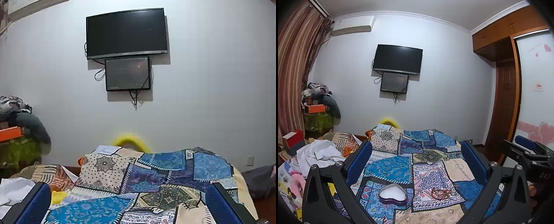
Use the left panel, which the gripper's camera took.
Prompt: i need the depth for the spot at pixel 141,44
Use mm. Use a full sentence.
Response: The range from the camera to the spot at pixel 141,44 is 1539 millimeters.

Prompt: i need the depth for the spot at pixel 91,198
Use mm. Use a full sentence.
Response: The range from the camera to the spot at pixel 91,198 is 706 millimeters.

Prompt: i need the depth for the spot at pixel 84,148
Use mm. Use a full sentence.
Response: The range from the camera to the spot at pixel 84,148 is 1794 millimeters.

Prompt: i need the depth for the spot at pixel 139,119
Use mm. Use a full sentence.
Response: The range from the camera to the spot at pixel 139,119 is 1689 millimeters.

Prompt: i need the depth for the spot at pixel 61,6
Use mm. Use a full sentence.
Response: The range from the camera to the spot at pixel 61,6 is 1653 millimeters.

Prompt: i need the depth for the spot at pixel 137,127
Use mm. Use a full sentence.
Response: The range from the camera to the spot at pixel 137,127 is 1702 millimeters.

